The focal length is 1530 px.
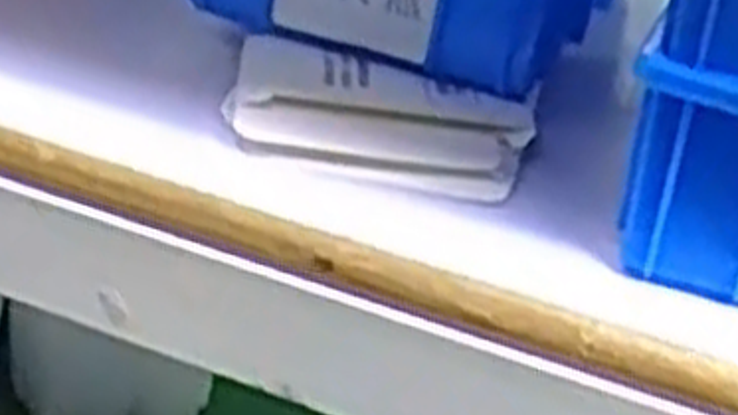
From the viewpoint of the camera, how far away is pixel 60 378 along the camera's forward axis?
650 millimetres

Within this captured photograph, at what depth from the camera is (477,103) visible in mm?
466

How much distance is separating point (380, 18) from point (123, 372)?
242 millimetres

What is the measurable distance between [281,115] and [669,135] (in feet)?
0.390

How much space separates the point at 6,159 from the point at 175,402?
242 mm

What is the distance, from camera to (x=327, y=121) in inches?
17.69

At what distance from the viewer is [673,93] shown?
38.0 centimetres

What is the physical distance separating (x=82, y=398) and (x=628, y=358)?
335mm

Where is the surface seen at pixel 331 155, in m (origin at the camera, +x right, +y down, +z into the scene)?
(-0.011, -0.015, 0.440)

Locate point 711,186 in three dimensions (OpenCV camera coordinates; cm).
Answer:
(8.4, -0.5, 38.6)

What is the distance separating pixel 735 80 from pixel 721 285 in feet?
0.182

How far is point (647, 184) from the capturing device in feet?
1.287

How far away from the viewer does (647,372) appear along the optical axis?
386mm

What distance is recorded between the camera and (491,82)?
0.467 meters

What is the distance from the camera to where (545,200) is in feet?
1.439

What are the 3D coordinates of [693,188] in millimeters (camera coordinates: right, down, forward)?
(80, -5, 387)

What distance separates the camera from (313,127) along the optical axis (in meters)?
0.448

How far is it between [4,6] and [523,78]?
34.3cm
